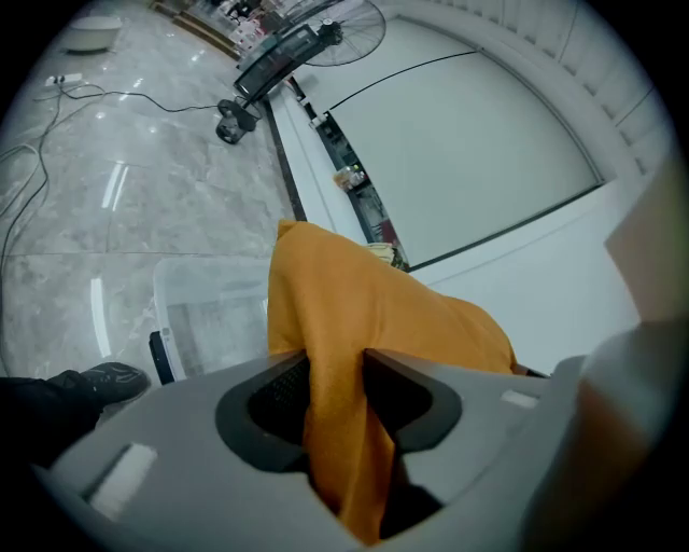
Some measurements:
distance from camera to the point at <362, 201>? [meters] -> 1.315 m from the camera.
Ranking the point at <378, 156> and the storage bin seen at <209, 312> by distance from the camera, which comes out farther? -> The point at <378, 156>, it's more distant.
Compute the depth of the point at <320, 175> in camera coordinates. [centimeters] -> 110.2 cm.
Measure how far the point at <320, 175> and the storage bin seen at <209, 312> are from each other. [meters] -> Around 1.122 m.
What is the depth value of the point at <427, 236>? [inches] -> Close to 37.7 in.
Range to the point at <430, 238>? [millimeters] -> I'd estimate 953 mm.
